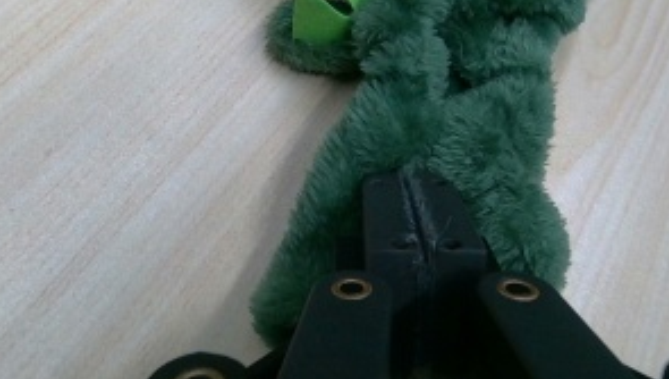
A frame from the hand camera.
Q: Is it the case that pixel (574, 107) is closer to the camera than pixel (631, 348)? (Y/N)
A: N
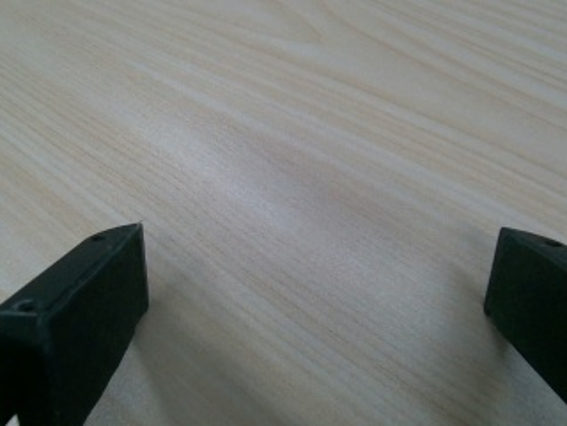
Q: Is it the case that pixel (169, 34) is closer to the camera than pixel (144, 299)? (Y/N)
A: N
